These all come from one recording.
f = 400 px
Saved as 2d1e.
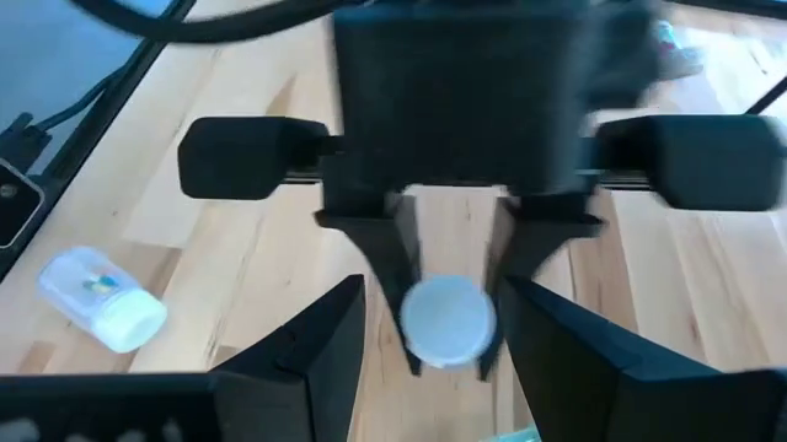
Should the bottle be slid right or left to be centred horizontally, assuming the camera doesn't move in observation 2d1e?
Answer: right
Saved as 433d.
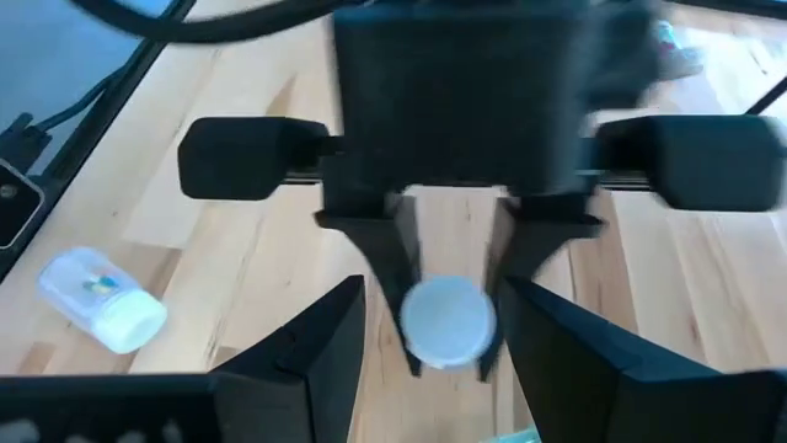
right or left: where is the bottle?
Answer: left
